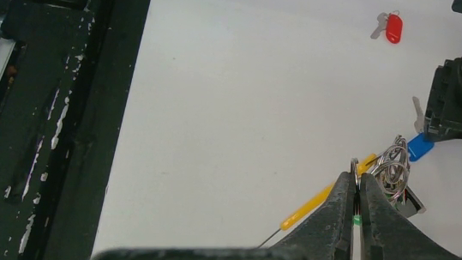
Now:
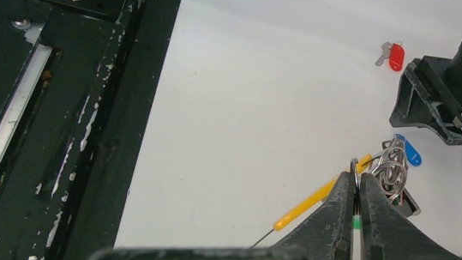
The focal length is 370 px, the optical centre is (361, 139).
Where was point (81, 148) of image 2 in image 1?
[53, 146]
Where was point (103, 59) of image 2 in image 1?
[72, 50]
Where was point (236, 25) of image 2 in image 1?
[216, 4]
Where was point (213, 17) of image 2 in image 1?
out of view
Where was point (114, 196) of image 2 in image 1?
[92, 194]
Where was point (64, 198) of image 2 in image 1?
[36, 200]
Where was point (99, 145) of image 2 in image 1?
[74, 141]
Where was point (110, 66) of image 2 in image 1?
[80, 57]
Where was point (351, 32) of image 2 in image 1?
[343, 4]
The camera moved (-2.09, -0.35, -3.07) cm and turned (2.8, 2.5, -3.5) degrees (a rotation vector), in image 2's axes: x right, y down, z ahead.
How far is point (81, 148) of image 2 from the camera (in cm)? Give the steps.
Same point in image 1: (53, 146)
Lens distortion: too large to triangulate
Depth by eye ~ 30.9 cm
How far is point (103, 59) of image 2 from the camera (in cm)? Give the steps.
Same point in image 1: (72, 50)
Lens distortion: too large to triangulate
Depth by eye ~ 34.8 cm
